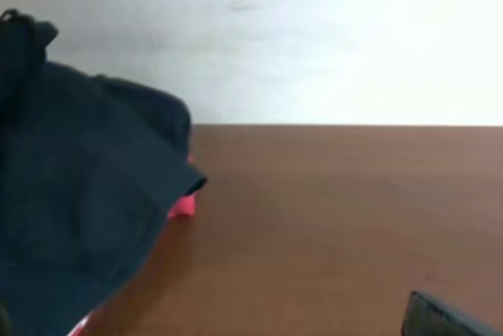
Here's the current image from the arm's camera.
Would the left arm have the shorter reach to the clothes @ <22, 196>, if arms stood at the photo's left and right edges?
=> Yes.
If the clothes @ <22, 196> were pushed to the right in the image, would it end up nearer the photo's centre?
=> Yes.
